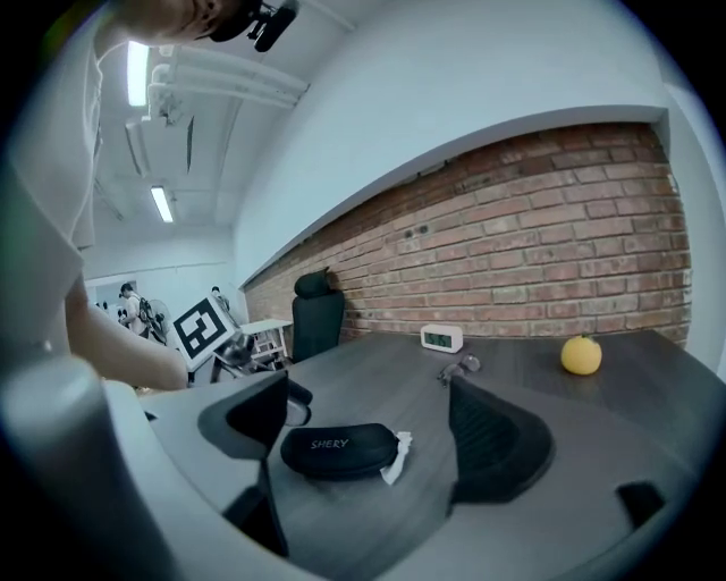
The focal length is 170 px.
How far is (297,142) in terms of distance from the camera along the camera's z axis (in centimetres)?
102.6

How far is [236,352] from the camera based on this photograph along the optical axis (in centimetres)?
16.4

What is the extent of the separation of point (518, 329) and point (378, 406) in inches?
20.39

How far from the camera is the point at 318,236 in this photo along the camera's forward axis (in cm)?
116.5

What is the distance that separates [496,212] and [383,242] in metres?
0.484

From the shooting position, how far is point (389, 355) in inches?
22.10

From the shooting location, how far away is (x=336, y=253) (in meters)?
1.044

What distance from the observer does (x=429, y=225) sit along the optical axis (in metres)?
0.632

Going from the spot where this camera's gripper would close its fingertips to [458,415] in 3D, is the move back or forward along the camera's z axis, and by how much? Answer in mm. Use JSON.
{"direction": "back", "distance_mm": 43}

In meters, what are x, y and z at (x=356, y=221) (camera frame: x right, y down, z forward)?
(-0.043, -0.374, 0.898)

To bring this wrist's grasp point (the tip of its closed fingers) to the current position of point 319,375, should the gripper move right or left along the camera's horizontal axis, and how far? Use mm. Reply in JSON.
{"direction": "left", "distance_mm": 134}

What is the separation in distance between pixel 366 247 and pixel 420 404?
733mm

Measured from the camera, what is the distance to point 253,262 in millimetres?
2046

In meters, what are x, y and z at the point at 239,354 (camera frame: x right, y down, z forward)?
(-0.148, 0.077, 0.169)

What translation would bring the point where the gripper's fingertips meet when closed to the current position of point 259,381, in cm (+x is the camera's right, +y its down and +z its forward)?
(-4.2, -1.0, -4.0)

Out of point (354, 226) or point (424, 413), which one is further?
point (354, 226)

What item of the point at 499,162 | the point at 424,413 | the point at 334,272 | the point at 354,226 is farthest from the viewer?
the point at 334,272

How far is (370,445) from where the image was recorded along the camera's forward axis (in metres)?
0.173

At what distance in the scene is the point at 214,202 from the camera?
2.558 meters

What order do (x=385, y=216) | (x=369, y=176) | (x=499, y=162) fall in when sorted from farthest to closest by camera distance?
(x=385, y=216), (x=369, y=176), (x=499, y=162)

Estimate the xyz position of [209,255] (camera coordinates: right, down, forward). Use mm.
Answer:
(-3611, -793, 3119)

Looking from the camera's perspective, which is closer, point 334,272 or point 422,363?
point 422,363

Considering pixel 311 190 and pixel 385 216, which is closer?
pixel 385 216

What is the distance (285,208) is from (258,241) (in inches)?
34.95

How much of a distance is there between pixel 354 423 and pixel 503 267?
614 millimetres

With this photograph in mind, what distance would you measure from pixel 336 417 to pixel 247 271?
2.786 metres

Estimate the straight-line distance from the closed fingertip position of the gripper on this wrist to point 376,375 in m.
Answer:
0.391
